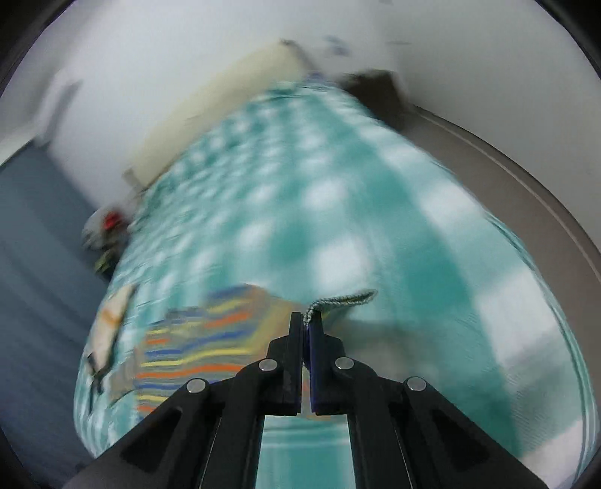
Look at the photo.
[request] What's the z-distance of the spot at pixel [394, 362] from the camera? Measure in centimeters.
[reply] 20.4
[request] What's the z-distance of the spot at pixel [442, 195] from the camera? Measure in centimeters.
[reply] 26.8
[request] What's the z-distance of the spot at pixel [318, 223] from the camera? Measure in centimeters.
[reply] 39.0
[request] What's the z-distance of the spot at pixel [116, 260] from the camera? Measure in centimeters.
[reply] 177.8
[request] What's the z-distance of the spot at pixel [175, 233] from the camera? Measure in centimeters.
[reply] 87.7
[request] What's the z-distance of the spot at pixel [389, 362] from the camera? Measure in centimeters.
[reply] 20.7
